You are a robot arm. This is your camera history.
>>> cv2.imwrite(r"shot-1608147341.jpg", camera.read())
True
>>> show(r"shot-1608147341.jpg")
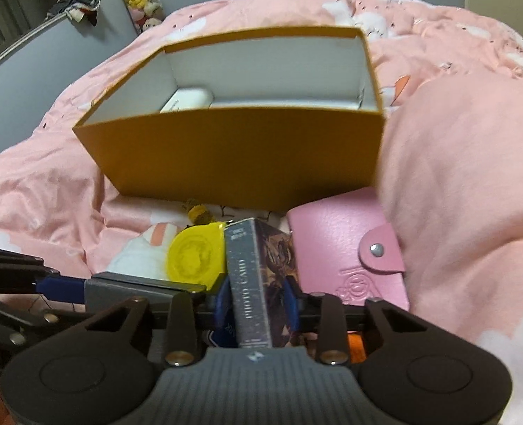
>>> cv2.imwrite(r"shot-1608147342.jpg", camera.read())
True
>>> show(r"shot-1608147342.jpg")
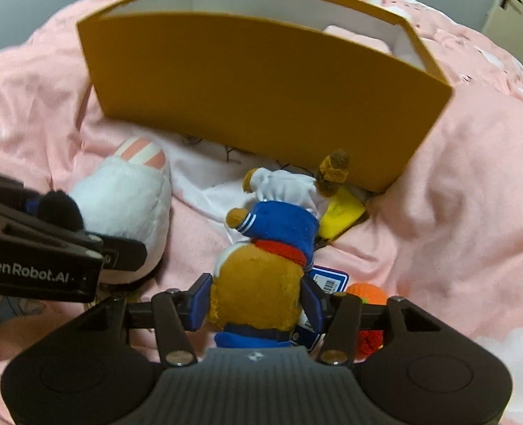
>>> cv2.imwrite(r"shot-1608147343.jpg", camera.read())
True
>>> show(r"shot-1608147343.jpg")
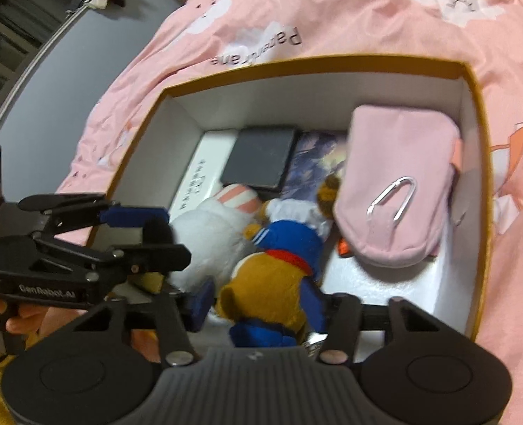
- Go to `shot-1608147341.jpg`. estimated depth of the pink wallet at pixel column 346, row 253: 16.9 cm
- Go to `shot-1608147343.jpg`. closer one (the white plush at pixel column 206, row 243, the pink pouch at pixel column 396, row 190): the pink pouch
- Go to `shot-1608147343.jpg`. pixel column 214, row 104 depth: 26.5 cm
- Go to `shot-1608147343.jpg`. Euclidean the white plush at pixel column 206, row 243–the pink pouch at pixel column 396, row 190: 14.6 cm
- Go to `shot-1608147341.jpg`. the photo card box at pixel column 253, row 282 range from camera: 13.4 cm
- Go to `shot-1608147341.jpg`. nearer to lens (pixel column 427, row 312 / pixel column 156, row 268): pixel column 427, row 312
